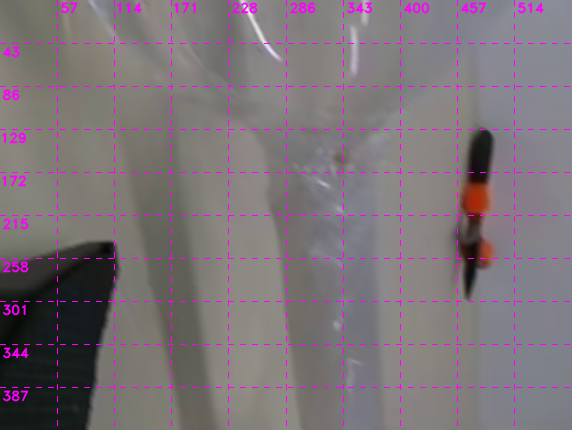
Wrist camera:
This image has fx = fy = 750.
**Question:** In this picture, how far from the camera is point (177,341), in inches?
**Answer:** 5.5 in.

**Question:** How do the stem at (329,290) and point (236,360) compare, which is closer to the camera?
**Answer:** The stem at (329,290).

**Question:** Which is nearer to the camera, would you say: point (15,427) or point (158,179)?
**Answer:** Point (15,427).

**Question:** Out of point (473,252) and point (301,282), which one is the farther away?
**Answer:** Point (473,252).

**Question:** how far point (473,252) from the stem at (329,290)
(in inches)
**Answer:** 18.1 in.

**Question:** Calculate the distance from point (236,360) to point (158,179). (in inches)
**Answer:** 2.1 in.

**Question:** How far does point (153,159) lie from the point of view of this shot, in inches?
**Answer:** 4.9 in.

